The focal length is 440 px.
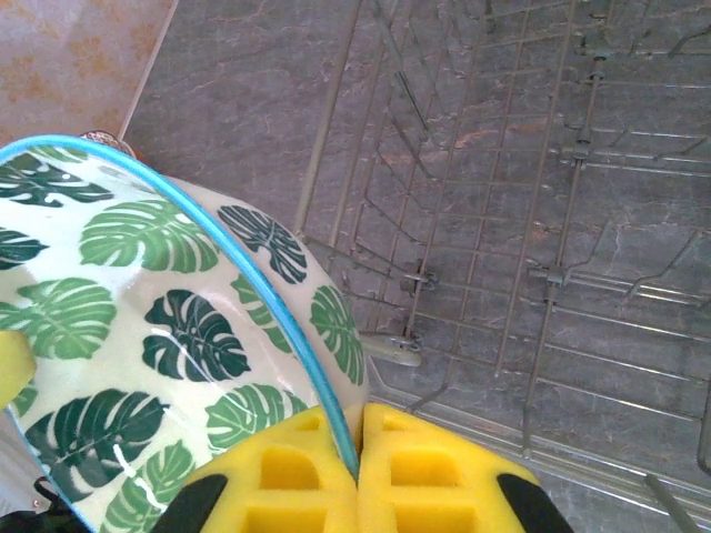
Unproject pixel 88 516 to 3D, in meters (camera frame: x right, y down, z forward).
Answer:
(-0.081, 0.076, 0.128)

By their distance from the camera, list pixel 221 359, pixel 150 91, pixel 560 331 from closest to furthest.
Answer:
pixel 221 359
pixel 560 331
pixel 150 91

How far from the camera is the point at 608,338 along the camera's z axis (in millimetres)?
341

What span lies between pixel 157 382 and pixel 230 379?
2.5cm

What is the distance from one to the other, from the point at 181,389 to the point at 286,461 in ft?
0.30

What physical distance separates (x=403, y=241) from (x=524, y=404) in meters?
0.18

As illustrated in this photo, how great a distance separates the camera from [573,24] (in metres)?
0.39

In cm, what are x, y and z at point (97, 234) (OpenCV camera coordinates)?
(-7.5, -0.8, 12.3)

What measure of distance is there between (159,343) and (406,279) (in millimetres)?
287

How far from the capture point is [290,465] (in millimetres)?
71

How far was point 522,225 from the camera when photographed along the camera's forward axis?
38.1cm

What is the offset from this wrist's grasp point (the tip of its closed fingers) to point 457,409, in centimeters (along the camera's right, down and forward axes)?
(8.2, 9.0, 27.6)

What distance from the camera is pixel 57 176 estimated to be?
0.10m

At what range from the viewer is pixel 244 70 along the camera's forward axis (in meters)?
0.53

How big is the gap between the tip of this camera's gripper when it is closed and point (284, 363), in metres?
0.05

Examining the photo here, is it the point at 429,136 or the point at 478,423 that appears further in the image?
the point at 429,136

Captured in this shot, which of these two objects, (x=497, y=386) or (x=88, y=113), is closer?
(x=497, y=386)

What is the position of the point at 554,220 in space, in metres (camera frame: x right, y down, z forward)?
(0.167, -0.036, 0.371)

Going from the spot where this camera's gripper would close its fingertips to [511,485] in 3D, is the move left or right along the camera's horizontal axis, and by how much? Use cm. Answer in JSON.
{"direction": "right", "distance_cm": 2.1}

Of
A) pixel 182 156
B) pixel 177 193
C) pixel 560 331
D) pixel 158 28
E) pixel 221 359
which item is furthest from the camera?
pixel 158 28

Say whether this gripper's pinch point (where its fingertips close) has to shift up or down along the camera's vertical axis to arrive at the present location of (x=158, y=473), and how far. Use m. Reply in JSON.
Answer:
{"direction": "down", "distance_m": 0.032}

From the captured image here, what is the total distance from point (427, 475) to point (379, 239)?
14.14 inches

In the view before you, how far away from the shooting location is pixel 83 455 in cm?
13.3

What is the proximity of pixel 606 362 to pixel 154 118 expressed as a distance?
58.5 cm

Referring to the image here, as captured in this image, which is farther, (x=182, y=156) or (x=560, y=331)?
(x=182, y=156)

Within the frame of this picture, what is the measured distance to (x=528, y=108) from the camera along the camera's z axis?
1.301ft

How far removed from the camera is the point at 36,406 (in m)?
0.13
